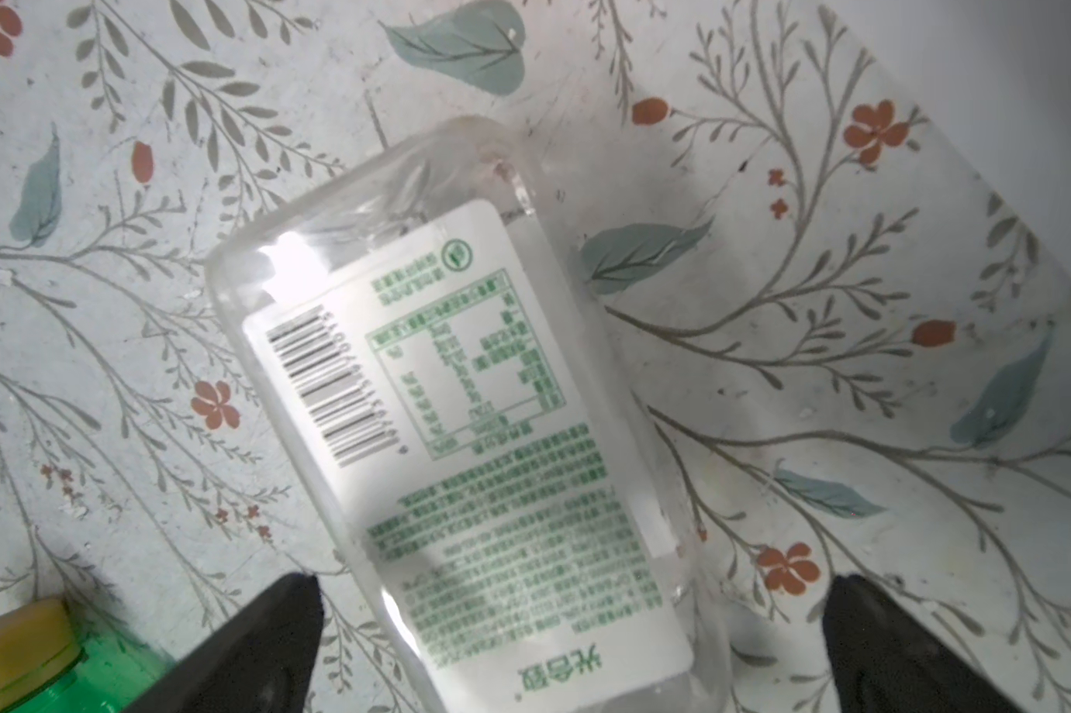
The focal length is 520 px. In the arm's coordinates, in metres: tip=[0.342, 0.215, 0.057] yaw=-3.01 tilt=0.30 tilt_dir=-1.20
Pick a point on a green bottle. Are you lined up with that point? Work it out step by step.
Green bottle: at (19, 687)
Where the gripper would land: (571, 577)
Offset right in the image ≈ -0.152 m
Offset up in the image ≈ -0.054 m
Image right, in the arm's axes = (cos(yaw), sin(yaw)) = (cos(-3.01), sin(-3.01)) = (-0.991, -0.131)
Image up, in the arm's axes = (-sin(yaw), cos(yaw)) = (0.131, -0.991)
Move = offset right * image right + offset up * image up = -0.152 * (-0.991, -0.131) + (-0.054) * (0.131, -0.991) = (0.144, 0.073) m
Target = tip + move = (0.342, 0.215) + (0.144, 0.073) = (0.486, 0.288) m
Length of the move = sqrt(0.144^2 + 0.073^2) = 0.161 m
Lined up (within 0.02 m)? 0.161 >= 0.02, so no
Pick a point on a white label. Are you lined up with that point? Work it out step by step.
White label: at (495, 499)
Where the gripper would land: (571, 577)
Offset right in the image ≈ -0.014 m
Offset up in the image ≈ 0.015 m
Image right, in the arm's axes = (cos(yaw), sin(yaw)) = (cos(-3.01), sin(-3.01)) = (-0.991, -0.131)
Image up, in the arm's axes = (-sin(yaw), cos(yaw)) = (0.131, -0.991)
Move = offset right * image right + offset up * image up = -0.014 * (-0.991, -0.131) + 0.015 * (0.131, -0.991) = (0.016, -0.013) m
Target = tip + move = (0.342, 0.215) + (0.016, -0.013) = (0.358, 0.202) m
Length of the move = sqrt(0.016^2 + (-0.013)^2) = 0.021 m
Lined up (within 0.02 m)? 0.021 >= 0.02, so no
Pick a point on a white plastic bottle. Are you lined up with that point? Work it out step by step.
White plastic bottle: at (412, 322)
Where the gripper would land: (571, 577)
Offset right in the image ≈ -0.028 m
Offset up in the image ≈ 0.048 m
Image right, in the arm's axes = (cos(yaw), sin(yaw)) = (cos(-3.01), sin(-3.01)) = (-0.991, -0.131)
Image up, in the arm's axes = (-sin(yaw), cos(yaw)) = (0.131, -0.991)
Move = offset right * image right + offset up * image up = -0.028 * (-0.991, -0.131) + 0.048 * (0.131, -0.991) = (0.034, -0.044) m
Target = tip + move = (0.342, 0.215) + (0.034, -0.044) = (0.376, 0.171) m
Length of the move = sqrt(0.034^2 + (-0.044)^2) = 0.056 m
Lined up (within 0.02 m)? 0.056 >= 0.02, so no
